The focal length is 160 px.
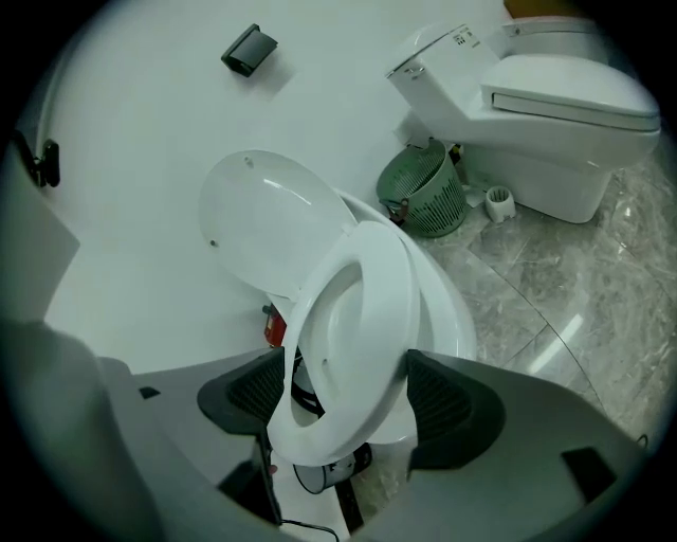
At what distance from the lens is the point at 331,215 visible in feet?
1.272

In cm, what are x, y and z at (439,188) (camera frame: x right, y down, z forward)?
(33.4, -28.0, 45.6)

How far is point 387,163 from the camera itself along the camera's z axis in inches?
26.41

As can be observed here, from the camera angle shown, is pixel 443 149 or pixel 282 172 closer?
pixel 282 172

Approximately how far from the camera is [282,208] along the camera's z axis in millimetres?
377

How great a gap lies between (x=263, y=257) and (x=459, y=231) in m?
0.781

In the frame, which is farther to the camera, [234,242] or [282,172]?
[234,242]

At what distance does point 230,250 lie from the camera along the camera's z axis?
0.412 meters

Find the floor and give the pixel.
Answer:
[561, 339]

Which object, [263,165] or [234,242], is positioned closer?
[263,165]

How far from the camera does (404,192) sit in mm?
781

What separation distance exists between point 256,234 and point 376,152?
0.636 m

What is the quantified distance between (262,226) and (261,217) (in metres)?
0.023

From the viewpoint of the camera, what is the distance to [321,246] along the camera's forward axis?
435mm

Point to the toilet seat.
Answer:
[385, 308]

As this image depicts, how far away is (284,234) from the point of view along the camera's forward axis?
414 mm

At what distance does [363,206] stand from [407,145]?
1.871 ft

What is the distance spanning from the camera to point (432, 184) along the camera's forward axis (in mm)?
438

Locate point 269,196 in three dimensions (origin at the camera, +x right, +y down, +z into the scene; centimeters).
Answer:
(-17.9, -18.8, 35.9)
